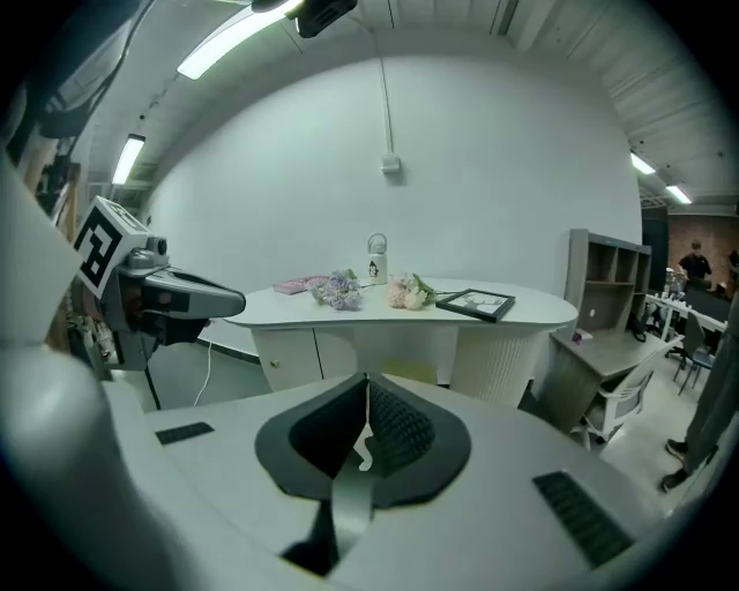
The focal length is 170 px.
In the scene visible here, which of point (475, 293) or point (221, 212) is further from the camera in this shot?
point (221, 212)

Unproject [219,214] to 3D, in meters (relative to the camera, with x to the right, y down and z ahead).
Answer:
(-1.201, -0.618, 1.049)

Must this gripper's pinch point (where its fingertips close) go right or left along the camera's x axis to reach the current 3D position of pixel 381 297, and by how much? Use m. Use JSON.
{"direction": "right", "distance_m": 0.037}

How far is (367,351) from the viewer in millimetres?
1056

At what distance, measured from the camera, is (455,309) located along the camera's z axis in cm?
38.1

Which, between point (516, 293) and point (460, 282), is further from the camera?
point (460, 282)

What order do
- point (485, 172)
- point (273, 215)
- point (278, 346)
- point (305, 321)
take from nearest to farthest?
point (305, 321) → point (278, 346) → point (485, 172) → point (273, 215)

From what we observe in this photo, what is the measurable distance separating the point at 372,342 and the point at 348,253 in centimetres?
54.3

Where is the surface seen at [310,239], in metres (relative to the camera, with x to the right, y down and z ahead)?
(-0.348, -0.297, 0.928)

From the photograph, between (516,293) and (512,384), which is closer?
(512,384)

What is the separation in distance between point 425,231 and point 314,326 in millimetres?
673

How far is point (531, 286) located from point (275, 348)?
1176 mm

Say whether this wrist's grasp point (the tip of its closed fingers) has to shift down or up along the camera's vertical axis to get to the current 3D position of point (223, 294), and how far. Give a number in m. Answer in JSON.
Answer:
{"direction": "up", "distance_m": 0.050}

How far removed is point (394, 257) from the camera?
855 mm

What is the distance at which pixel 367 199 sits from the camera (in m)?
0.813

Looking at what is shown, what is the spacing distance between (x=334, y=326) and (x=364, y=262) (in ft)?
1.821

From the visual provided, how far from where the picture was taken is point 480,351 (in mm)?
442

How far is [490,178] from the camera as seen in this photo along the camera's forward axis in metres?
0.660

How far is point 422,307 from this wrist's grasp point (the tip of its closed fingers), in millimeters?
340

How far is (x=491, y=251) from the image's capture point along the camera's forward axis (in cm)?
74.2

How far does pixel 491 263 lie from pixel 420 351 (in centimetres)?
61.4

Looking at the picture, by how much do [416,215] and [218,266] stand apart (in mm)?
1534

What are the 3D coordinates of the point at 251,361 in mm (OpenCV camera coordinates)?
(-1085, 628, 1322)

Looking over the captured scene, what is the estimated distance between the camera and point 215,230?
3.588ft

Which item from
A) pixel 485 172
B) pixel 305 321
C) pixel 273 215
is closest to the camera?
pixel 305 321

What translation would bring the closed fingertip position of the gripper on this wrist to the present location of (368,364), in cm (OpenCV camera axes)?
(-1.2, 41.3, 97.0)

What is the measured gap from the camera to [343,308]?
43.5cm
